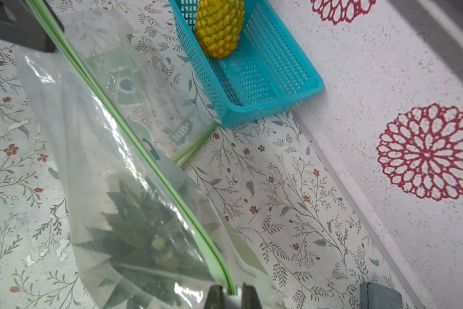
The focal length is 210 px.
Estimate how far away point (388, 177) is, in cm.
47.7
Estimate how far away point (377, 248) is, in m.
0.494
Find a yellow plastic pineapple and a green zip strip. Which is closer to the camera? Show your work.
Yellow plastic pineapple: pixel (219, 16), depth ≈ 47.5 cm
Green zip strip: pixel (36, 3), depth ≈ 10.5 cm
Comparison: 10.5 < 47.5
Answer: green zip strip
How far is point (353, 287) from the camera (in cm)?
43.8
